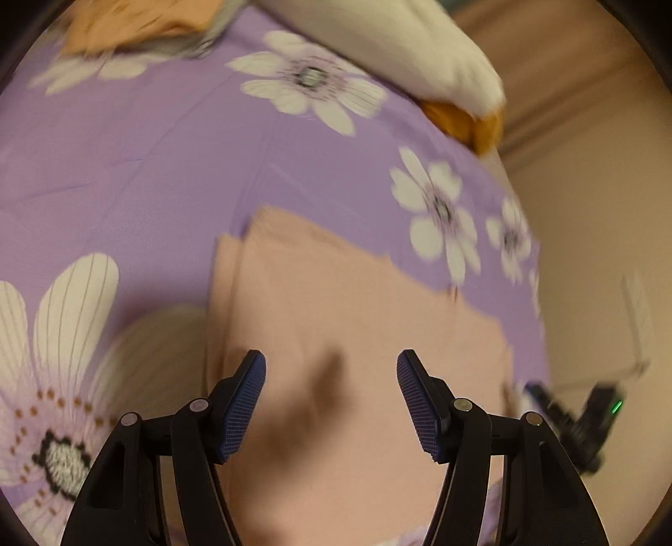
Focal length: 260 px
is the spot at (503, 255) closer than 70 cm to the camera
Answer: Yes
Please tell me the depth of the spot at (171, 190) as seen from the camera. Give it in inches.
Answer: ~5.9 in
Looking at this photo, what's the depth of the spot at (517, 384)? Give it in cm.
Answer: ~37.3 cm
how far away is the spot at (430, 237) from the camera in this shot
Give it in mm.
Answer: ~330 mm
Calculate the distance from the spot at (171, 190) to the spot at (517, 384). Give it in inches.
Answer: ~22.5 in
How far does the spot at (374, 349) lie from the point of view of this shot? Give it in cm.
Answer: ~18.8 cm
